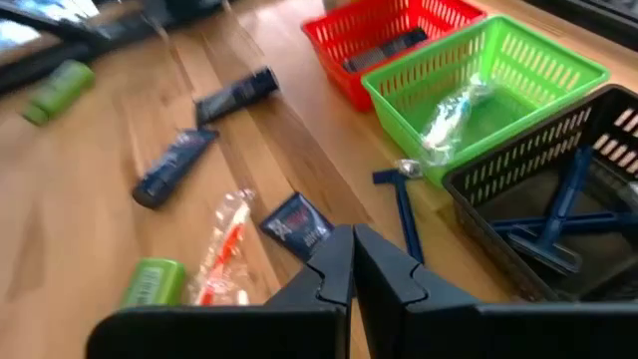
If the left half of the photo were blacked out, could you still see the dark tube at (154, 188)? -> No
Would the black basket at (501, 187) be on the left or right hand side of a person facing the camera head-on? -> Left
